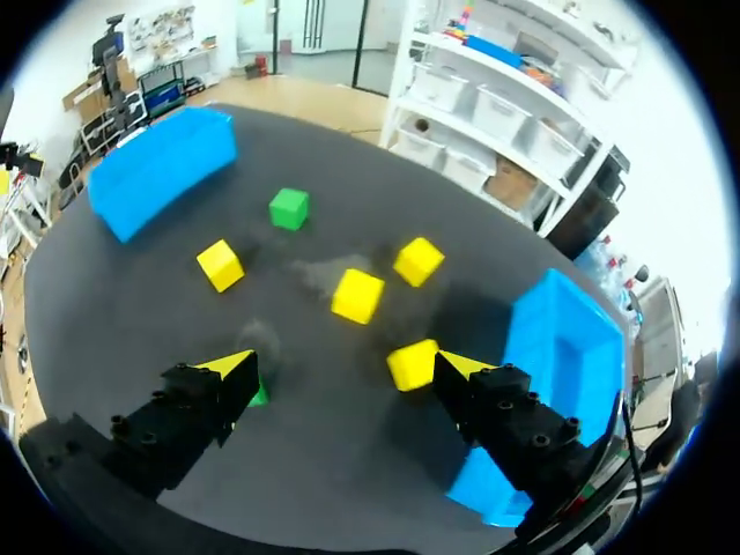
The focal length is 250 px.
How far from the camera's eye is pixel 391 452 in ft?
0.486

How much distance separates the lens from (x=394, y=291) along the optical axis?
22.8 cm

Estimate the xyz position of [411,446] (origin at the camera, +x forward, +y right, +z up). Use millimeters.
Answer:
(152, 43, -139)

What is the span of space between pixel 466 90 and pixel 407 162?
3.635 ft

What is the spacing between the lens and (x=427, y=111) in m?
1.028

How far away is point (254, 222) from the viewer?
0.827ft

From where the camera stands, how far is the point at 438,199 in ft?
1.029

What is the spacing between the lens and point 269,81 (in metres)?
2.660

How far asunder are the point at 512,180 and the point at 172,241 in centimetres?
156.2

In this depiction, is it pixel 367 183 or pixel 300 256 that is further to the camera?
pixel 367 183

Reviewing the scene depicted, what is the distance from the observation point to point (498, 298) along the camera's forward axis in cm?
23.8

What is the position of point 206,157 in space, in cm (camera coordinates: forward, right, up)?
(26.6, -20.6, 15.5)

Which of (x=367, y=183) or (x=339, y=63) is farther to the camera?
(x=339, y=63)

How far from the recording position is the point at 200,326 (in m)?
0.182

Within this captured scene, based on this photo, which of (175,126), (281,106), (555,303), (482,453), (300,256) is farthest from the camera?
(281,106)

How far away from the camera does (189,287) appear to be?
0.200 meters

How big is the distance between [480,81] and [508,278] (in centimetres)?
157.5

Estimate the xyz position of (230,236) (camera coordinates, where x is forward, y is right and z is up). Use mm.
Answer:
(238, -135, 36)

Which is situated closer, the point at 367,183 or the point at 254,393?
the point at 254,393

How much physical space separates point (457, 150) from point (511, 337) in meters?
1.225

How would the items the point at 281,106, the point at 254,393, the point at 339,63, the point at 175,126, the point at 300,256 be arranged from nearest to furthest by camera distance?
the point at 254,393
the point at 300,256
the point at 175,126
the point at 281,106
the point at 339,63

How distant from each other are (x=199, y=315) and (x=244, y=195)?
6.26 inches

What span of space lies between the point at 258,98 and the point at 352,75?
131.4cm
